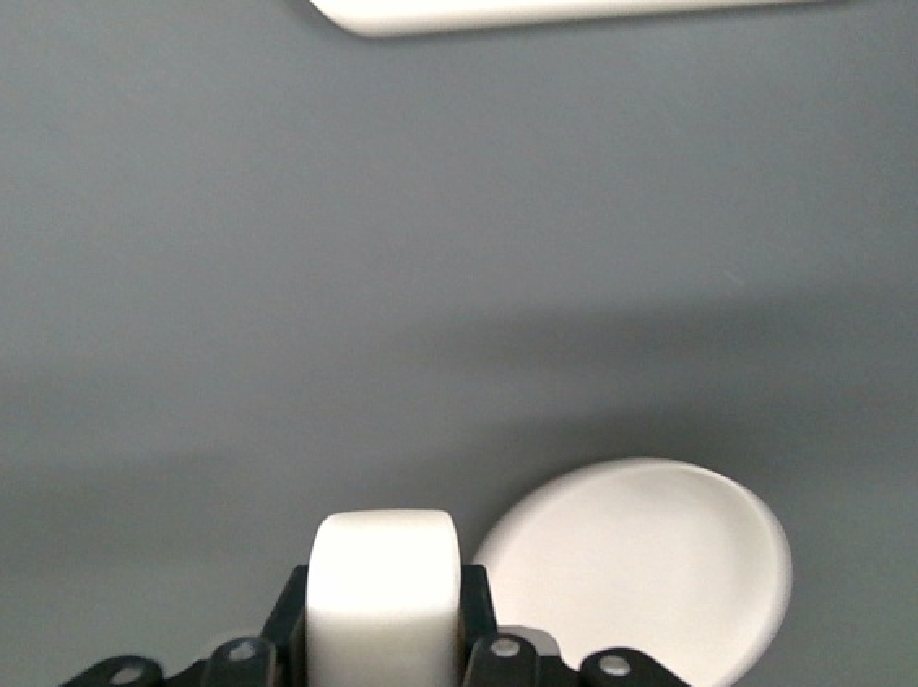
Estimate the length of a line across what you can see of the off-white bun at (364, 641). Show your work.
Real span ≈ 3.2 cm
Edge pixels: (306, 641), (457, 641)
Span in the image = 457 − 306 = 151 px
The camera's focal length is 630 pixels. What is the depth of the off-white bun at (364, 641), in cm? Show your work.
Distance from the camera = focal length × real span / span in the image = 630 × 3.2 / 151 = 13.4 cm
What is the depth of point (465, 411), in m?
0.371
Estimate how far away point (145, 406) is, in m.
0.354
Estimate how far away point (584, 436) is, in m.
0.383
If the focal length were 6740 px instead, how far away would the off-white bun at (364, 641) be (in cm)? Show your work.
Distance from the camera = focal length × real span / span in the image = 6740 × 3.2 / 151 = 142.8 cm
